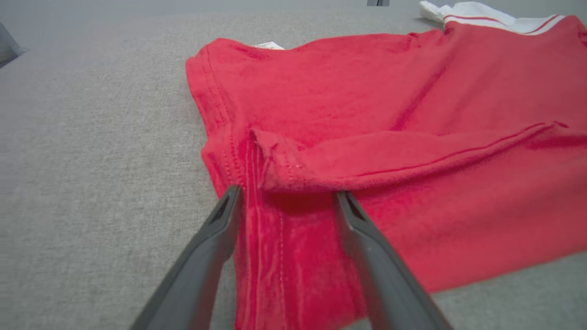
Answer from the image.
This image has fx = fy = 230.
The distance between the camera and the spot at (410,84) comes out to 167 millimeters.
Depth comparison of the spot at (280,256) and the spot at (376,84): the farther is the spot at (376,84).
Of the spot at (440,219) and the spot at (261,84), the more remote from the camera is the spot at (261,84).
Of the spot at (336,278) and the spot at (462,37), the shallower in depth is the spot at (336,278).
